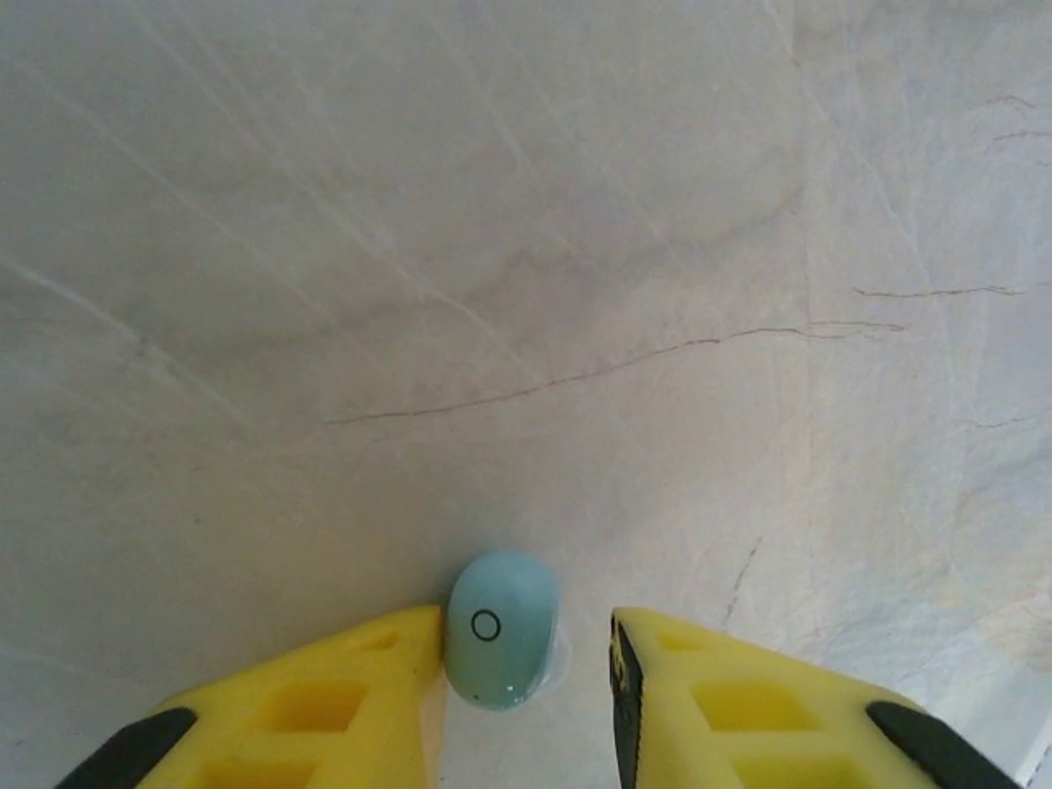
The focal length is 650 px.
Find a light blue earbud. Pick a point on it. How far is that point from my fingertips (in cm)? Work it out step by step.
Where the fingertips would meet: at (528, 640), depth ≈ 9.3 cm
Light blue earbud: at (502, 612), depth ≈ 8.8 cm
Ahead = object depth − fingertip depth = 8.8 − 9.3 = -0.5 cm
Right of the fingertips ≈ -0.4 cm
Down from the fingertips ≈ -0.6 cm
Total distance = √(ahead² + right² + down²) = √((-0.5)² + (-0.4)² + (-0.6)²) = 0.9 cm
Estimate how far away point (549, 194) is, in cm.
8.0
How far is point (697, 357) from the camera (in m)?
0.103
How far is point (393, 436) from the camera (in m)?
0.081
